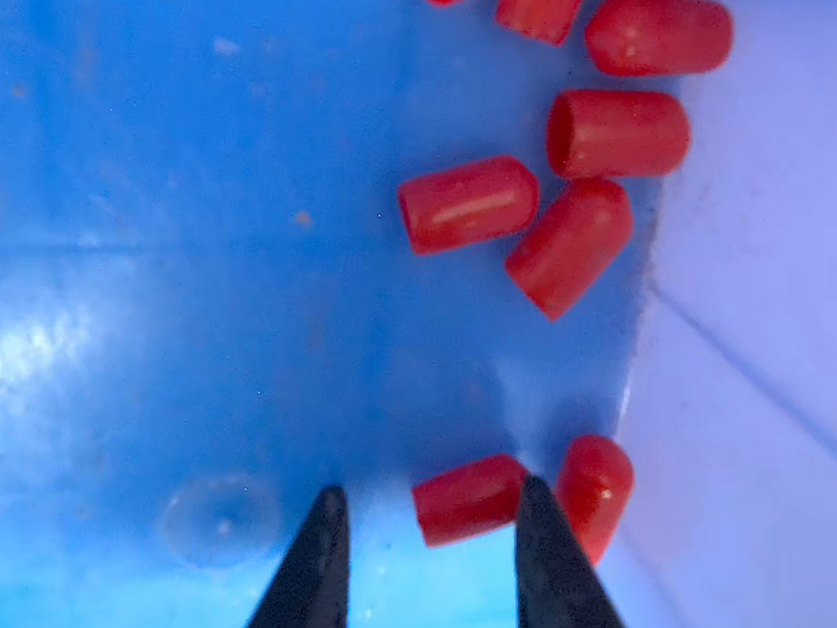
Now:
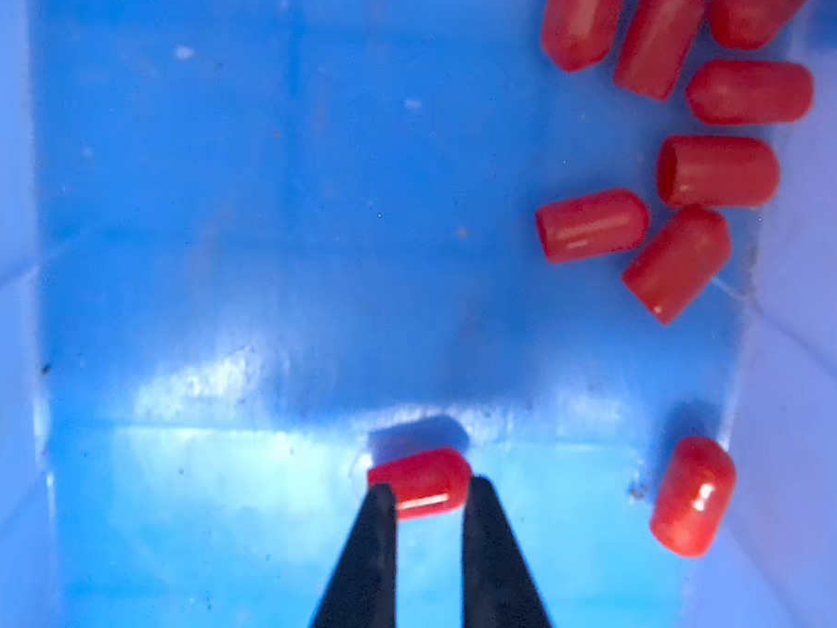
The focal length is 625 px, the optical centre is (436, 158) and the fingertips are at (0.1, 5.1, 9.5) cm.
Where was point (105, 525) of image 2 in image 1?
out of view
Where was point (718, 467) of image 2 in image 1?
[614, 471]
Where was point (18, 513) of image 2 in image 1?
out of view
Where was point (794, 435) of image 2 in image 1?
[699, 440]
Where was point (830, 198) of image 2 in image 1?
[748, 164]
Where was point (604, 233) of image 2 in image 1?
[484, 215]
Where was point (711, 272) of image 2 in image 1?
[608, 256]
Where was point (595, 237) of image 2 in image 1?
[472, 220]
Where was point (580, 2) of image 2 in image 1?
out of view
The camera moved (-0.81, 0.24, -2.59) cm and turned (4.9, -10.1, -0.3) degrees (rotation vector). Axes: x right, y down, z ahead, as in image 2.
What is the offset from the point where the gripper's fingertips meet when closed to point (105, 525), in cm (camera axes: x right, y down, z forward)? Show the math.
Same point in image 1: out of view, so can't triangulate
Estimated depth ≈ 11.9 cm
Right of the camera ≈ -6.3 cm
Down from the camera ≈ 6.5 cm
From the fingertips = (right, down, depth) - fingertips = (-6.3, 6.5, 11.9) - (0.1, 5.1, 9.5) = (-6.4, 1.4, 2.4) cm
Between the fingers? no
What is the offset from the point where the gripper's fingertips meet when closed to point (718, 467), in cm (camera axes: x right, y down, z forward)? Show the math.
Same point in image 1: (614, 471)
Lens distortion: small
Without the rotation = (614, 471) rotated by (-4.9, 10.1, 0.3) degrees = (752, 569)
Parallax in y = 569 - 467 = 102 px
Pixels from centre = 569 - 158 = 411 px
Depth = (focal length * move down - pixels from centre * move ahead) / parallax = (625 * 0.24 - 411 * (-2.59)) / 102 = (150 - (-1064.49)) / 102 = 1214.49 / 102 = 11.9 cm
Right of the camera ≈ 5.4 cm
Down from the camera ≈ 5.5 cm
From the fingertips = (right, down, depth) - fingertips = (5.4, 5.5, 11.9) - (0.1, 5.1, 9.5) = (5.3, 0.4, 2.4) cm
Between the fingers? no
